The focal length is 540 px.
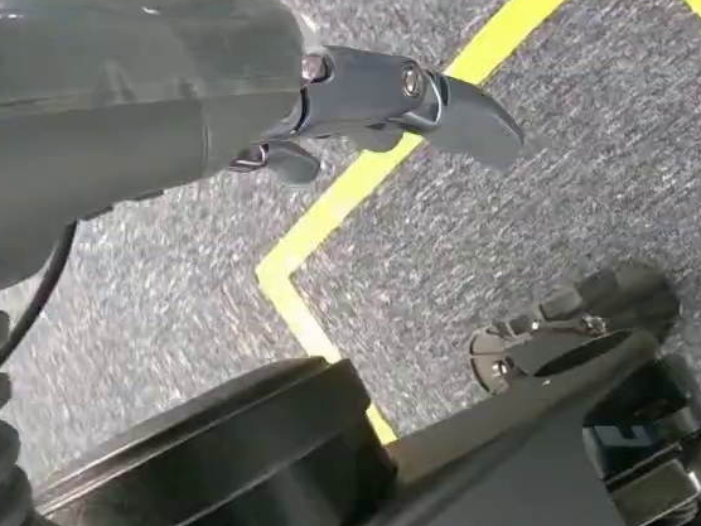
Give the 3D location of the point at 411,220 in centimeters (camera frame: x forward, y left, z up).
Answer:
(66.4, -7.6, 5.2)

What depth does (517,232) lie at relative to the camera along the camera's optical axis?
60.3cm

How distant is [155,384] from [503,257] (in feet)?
1.990

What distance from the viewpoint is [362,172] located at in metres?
0.689

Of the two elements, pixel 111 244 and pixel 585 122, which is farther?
pixel 111 244

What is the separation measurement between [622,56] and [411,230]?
0.294 metres

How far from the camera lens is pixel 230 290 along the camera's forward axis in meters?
0.810

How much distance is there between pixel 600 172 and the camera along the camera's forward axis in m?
0.555

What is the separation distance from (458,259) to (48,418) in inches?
33.84

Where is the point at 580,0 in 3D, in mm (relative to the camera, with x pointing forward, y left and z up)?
(550, -240, 273)

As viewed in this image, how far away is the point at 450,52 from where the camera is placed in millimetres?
622

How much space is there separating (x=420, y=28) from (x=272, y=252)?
13.71 inches

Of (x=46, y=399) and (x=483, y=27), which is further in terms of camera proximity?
(x=46, y=399)

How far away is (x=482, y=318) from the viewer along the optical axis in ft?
2.071

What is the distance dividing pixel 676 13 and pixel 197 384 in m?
0.787

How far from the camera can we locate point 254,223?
30.60 inches

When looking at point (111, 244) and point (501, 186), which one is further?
point (111, 244)

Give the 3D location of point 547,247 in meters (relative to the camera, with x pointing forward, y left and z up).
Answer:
(0.589, -0.220, 0.017)

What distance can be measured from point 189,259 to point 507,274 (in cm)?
48.2

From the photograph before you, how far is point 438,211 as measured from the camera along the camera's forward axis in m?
0.647

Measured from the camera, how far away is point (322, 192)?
28.33 inches
